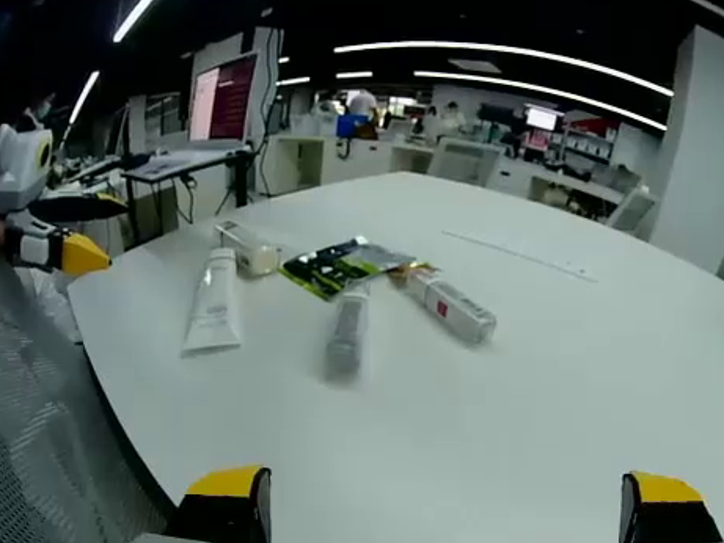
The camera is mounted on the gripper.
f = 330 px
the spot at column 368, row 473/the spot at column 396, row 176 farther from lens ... the spot at column 396, row 176
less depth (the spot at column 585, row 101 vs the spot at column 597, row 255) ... the spot at column 597, row 255
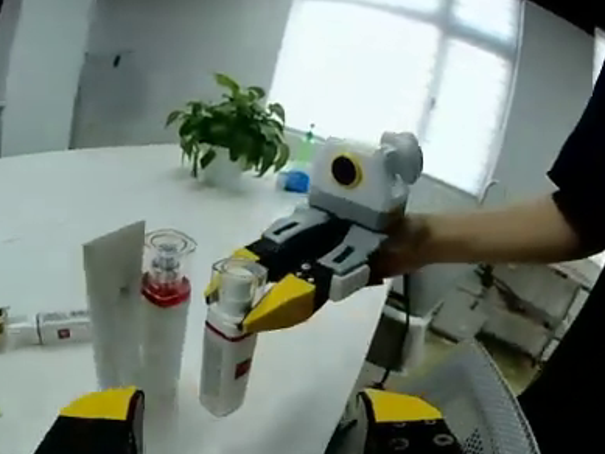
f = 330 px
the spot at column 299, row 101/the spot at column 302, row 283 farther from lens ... the spot at column 299, row 101
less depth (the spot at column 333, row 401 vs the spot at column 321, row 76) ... the spot at column 333, row 401
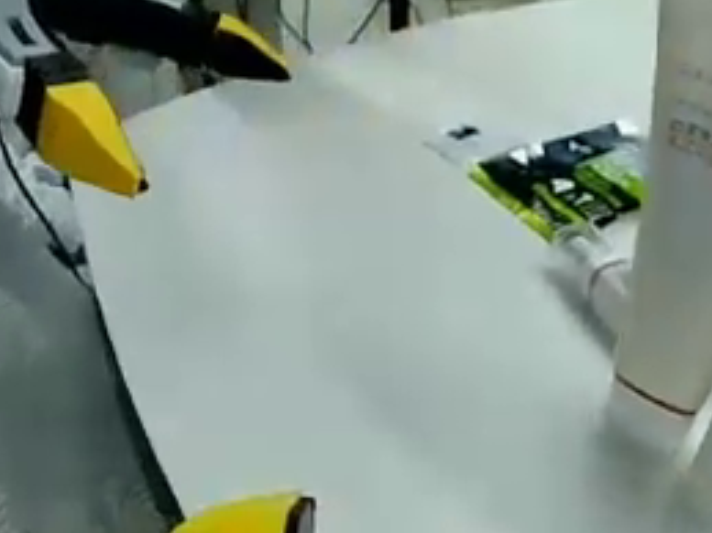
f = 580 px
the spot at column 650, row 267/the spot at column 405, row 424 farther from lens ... the spot at column 405, row 424
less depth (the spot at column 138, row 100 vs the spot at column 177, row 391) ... the spot at column 177, row 391
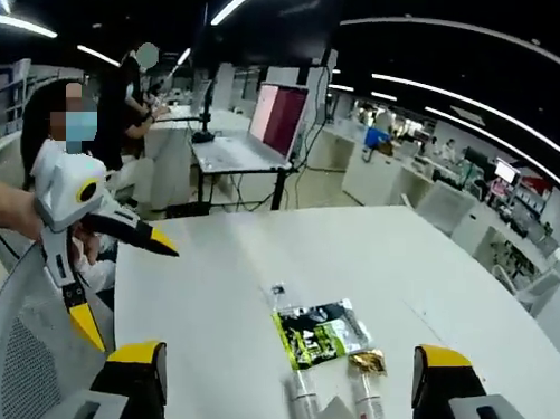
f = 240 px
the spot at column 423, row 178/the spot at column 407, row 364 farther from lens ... the spot at column 423, row 178
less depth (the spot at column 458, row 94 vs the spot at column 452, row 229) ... the spot at column 452, row 229
